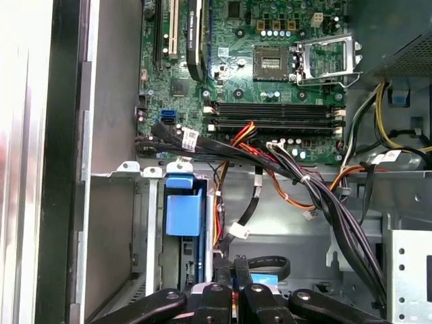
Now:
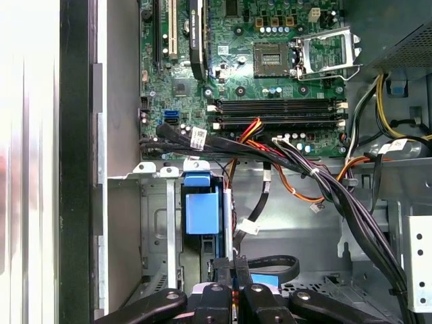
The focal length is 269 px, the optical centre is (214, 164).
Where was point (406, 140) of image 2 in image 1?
[400, 152]
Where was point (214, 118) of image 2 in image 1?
[210, 120]
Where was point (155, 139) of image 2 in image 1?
[150, 138]
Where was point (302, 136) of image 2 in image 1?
[297, 141]
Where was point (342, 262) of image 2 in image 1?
[333, 271]
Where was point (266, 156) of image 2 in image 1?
[258, 160]
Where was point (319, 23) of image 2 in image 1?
[322, 28]
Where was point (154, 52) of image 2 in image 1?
[155, 51]
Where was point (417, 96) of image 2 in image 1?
[419, 106]
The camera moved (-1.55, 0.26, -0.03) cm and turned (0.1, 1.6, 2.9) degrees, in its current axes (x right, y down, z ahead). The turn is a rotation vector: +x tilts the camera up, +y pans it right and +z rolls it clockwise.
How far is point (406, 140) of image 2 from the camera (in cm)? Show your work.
In image 1: (400, 152)
Lens distortion: small
With the camera's turn undone = (400, 152) rotated by (-0.1, -1.6, -2.9) degrees = (388, 144)
Shift in x = 388 − 406 = -18 px
Pixels from centre = 388 − 214 = 174 px
Depth = (focal length × move right − pixels from centre × move ahead) / shift = (269 × (-1.55) − 174 × (-0.03)) / (-18) = (-416.95 − (-5.22)) / (-18) = -411.73 / (-18) = 22.9 cm
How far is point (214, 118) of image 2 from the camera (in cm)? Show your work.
In image 1: (210, 120)
Lens distortion: small
With the camera's turn undone = (210, 120) rotated by (-0.1, -1.6, -2.9) degrees = (200, 121)
Shift in x = 200 − 214 = -14 px
Pixels from centre = 200 − 214 = -14 px
Depth = (focal length × move right − pixels from centre × move ahead) / shift = (269 × (-1.55) − (-14) × (-0.03)) / (-14) = (-416.95 − 0.42) / (-14) = -417.37 / (-14) = 29.8 cm
